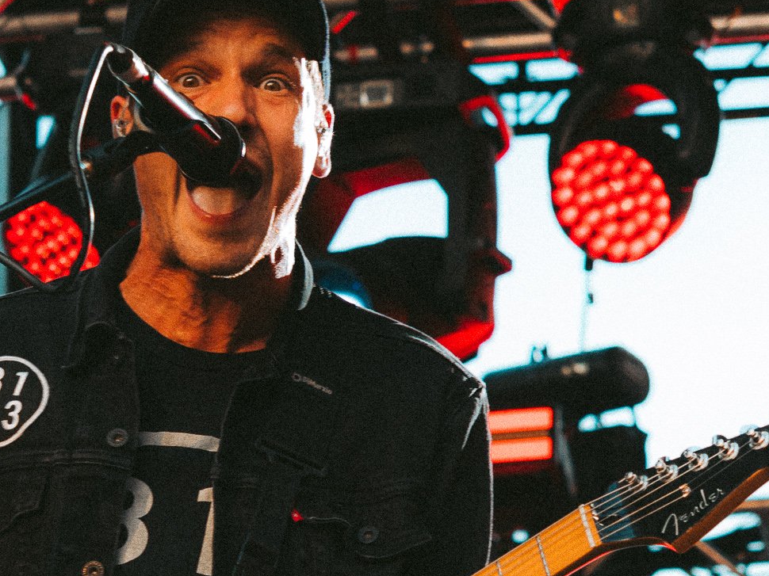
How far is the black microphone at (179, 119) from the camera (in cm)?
181.8
